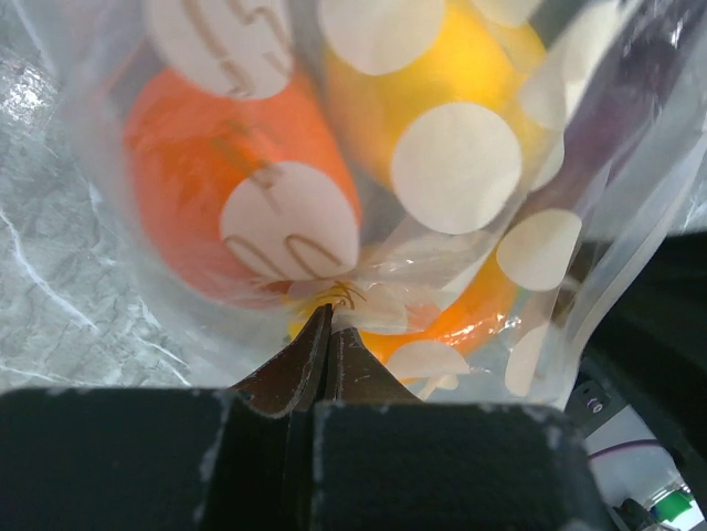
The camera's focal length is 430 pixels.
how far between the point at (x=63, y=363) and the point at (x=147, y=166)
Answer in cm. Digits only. 11.0
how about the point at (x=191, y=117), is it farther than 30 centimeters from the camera no
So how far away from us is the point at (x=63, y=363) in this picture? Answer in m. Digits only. 0.190
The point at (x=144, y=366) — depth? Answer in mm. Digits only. 205
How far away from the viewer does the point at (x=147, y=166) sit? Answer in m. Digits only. 0.139
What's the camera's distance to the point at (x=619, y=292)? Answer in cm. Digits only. 16.4
